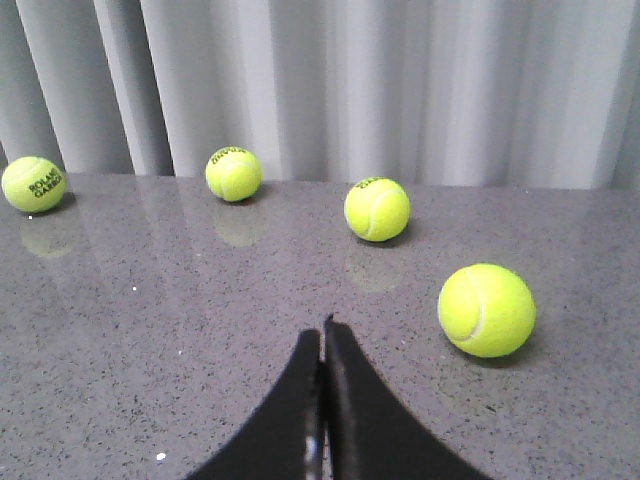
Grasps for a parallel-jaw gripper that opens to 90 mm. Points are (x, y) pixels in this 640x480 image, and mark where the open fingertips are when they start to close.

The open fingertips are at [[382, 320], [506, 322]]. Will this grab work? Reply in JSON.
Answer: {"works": false, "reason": "finger_hits_object"}

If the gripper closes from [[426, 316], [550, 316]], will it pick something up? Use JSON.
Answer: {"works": true}

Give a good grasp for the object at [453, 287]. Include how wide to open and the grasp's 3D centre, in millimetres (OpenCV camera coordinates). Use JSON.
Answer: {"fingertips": [[426, 300], [548, 328]], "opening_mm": 85, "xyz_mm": [123, 62, 362]}

